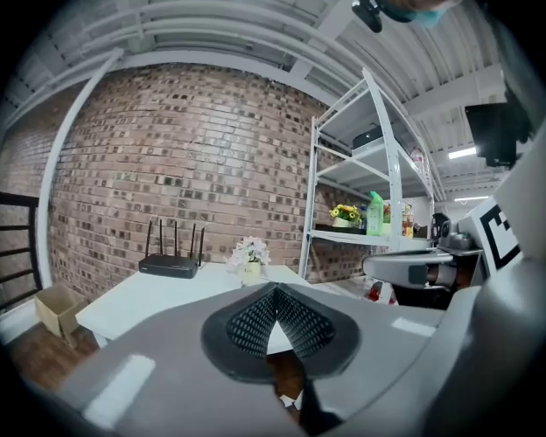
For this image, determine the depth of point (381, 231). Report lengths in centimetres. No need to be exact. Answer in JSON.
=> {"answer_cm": 52}
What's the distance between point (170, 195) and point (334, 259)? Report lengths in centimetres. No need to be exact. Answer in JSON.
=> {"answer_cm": 130}
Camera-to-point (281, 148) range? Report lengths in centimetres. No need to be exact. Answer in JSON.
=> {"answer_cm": 90}
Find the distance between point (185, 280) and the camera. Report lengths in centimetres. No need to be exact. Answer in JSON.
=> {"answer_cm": 46}
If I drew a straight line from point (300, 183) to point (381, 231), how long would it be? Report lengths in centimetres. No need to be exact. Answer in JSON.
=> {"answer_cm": 62}
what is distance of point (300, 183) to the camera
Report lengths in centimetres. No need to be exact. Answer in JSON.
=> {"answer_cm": 94}
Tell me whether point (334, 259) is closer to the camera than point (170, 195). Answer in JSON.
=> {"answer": false}
